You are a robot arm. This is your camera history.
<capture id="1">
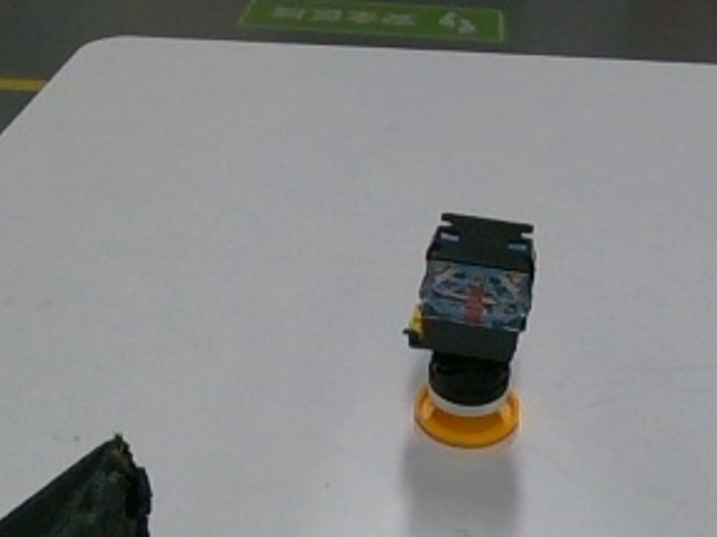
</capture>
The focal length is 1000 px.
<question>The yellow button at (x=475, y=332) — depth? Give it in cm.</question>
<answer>31.9</answer>
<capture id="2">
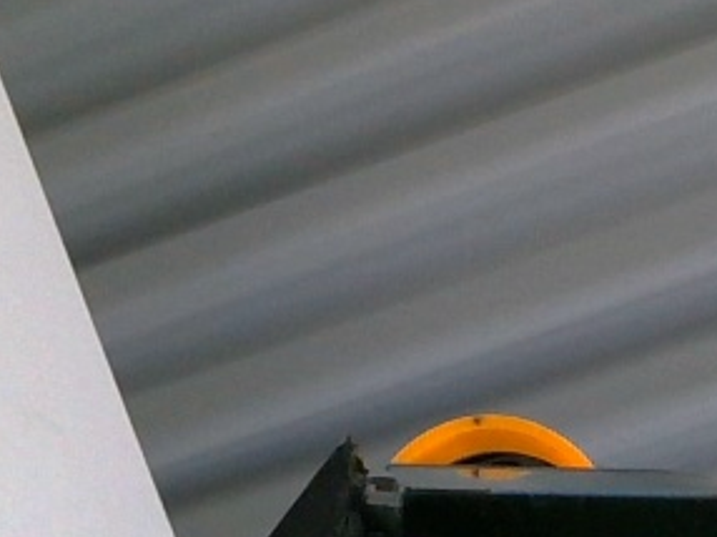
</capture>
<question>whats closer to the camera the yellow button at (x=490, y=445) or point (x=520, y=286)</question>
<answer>yellow button at (x=490, y=445)</answer>
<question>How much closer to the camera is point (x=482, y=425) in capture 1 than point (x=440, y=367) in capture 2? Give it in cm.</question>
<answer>55.7</answer>
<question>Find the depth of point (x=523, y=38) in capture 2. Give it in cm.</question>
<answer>86.9</answer>
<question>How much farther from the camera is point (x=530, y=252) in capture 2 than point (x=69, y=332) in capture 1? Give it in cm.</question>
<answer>47.4</answer>
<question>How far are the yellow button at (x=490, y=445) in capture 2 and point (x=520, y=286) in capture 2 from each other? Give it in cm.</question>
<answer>77.4</answer>
